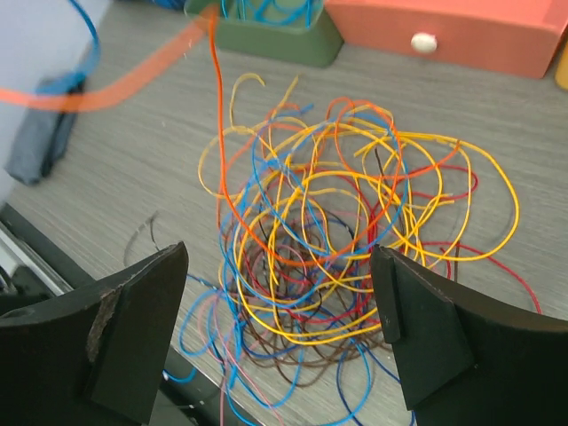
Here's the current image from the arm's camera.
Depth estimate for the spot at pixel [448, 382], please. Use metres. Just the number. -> 0.083
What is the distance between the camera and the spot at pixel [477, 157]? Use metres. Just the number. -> 0.280
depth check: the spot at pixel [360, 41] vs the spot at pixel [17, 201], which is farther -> spot at pixel [17, 201]
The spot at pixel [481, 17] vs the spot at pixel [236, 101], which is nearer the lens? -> spot at pixel [481, 17]
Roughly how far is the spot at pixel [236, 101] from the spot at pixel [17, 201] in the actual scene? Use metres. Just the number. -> 0.418
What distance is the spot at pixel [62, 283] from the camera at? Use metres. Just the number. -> 0.457
